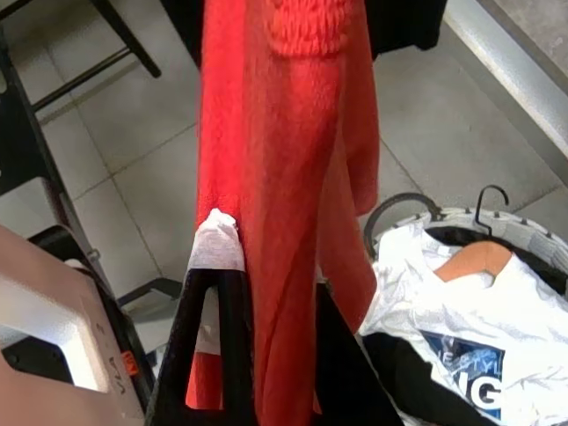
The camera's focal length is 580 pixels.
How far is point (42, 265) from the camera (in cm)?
39.6
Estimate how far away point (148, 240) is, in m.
1.41
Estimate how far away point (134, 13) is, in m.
1.61
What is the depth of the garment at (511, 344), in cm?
83.7
